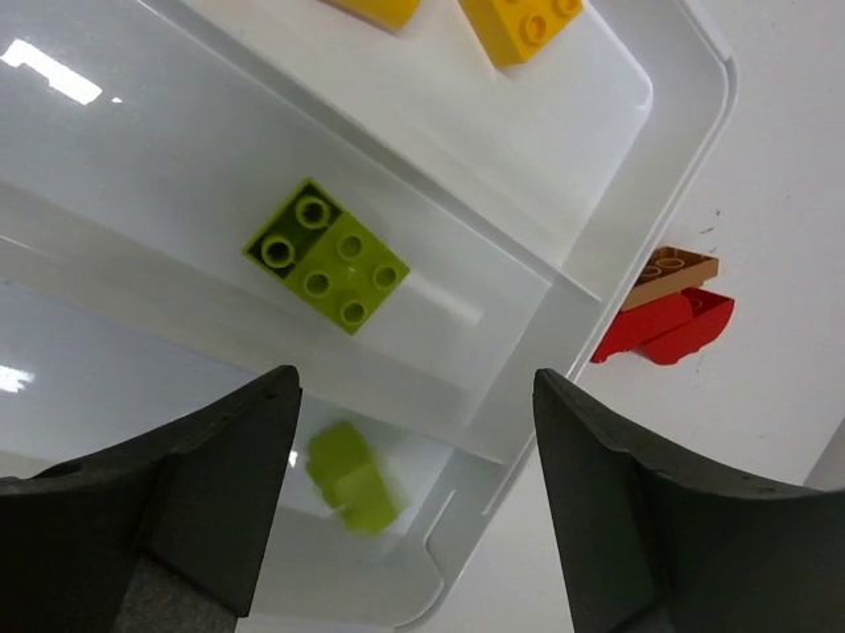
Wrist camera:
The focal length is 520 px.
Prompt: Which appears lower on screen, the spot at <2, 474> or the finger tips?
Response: the spot at <2, 474>

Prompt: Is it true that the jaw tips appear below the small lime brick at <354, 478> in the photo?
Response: no

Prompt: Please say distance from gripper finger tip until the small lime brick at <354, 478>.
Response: 69 mm

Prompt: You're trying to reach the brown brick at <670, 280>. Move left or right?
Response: right

